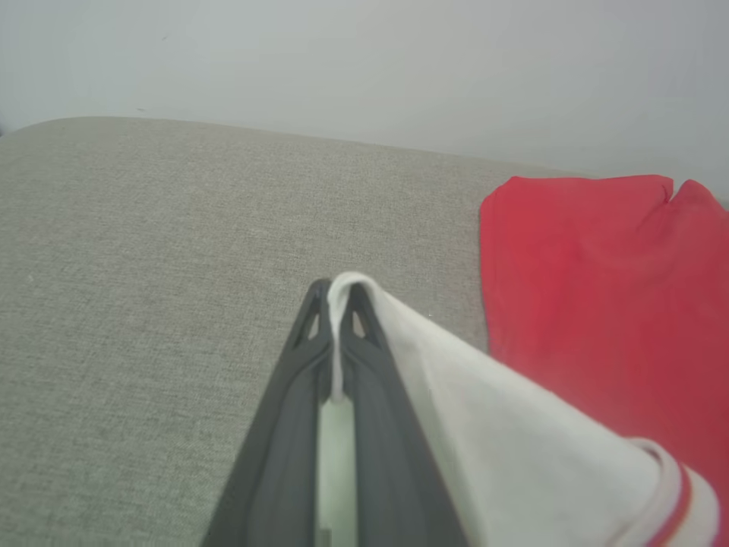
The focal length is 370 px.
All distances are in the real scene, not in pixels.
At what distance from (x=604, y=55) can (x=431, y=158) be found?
31.2 centimetres

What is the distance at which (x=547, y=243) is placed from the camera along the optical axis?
10.08 inches

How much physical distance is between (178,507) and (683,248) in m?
0.35

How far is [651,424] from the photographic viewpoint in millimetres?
173

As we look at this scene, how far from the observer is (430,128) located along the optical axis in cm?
54.7

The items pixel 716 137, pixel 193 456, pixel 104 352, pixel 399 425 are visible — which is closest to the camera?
pixel 399 425

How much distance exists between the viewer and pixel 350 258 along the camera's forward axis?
0.764 feet

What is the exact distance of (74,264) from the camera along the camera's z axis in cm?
20.4

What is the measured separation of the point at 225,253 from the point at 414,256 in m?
0.12

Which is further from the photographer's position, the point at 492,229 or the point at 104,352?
the point at 492,229

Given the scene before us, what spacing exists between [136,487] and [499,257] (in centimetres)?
22.2

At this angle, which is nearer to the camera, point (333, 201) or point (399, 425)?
point (399, 425)

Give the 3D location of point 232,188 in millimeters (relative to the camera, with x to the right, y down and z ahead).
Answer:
(-101, -66, 280)

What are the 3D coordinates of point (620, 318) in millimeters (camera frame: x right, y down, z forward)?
(147, 26, 216)

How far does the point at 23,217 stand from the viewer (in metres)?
0.23

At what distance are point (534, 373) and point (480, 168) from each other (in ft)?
0.80

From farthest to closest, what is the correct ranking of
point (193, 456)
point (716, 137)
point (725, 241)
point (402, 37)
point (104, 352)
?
point (716, 137)
point (402, 37)
point (725, 241)
point (104, 352)
point (193, 456)

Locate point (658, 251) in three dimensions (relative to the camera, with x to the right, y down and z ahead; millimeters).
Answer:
(210, -15, 265)

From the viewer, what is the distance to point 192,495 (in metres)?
0.13

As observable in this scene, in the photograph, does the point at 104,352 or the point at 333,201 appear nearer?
the point at 104,352

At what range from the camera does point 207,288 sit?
0.662 ft

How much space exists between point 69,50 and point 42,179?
395 mm

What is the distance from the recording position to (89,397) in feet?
0.50
